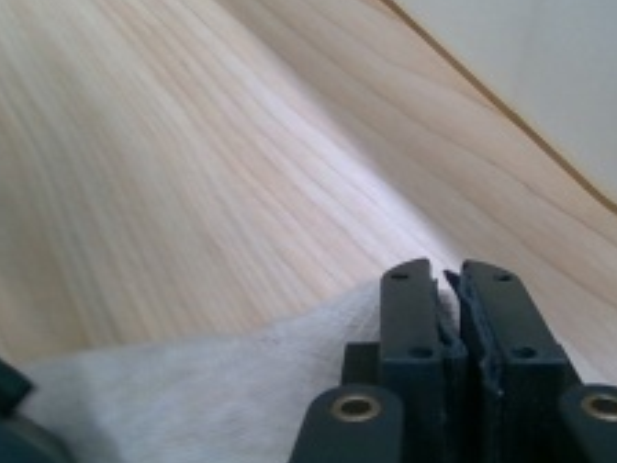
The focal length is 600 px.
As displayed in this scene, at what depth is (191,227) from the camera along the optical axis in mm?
147

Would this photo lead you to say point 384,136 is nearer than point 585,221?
No

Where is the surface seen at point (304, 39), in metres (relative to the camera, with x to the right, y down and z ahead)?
(0.000, -0.056, 0.182)

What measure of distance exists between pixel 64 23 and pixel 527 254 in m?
0.150

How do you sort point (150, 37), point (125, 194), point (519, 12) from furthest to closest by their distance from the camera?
point (150, 37)
point (125, 194)
point (519, 12)

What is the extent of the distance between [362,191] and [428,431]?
90 millimetres

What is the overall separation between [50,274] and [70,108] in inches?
2.03

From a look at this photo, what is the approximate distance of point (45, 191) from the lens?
0.156m

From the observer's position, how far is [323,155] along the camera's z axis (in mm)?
156

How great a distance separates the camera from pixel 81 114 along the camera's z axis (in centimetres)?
17.0

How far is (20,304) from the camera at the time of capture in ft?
0.453

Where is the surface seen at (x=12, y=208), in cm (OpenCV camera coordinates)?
(-6.9, -0.5, 15.3)

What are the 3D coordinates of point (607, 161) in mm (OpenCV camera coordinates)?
(69, -17, 131)

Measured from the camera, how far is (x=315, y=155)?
156 mm

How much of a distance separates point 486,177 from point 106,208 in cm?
9.3

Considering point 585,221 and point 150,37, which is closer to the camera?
point 585,221

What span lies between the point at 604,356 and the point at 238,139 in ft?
0.341

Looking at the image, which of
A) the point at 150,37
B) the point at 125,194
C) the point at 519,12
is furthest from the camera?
the point at 150,37

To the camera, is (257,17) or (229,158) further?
(257,17)

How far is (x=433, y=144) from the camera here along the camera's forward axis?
0.156 m

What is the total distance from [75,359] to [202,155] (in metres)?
0.059

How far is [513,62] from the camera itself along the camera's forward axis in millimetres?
143

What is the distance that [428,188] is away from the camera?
0.148 metres
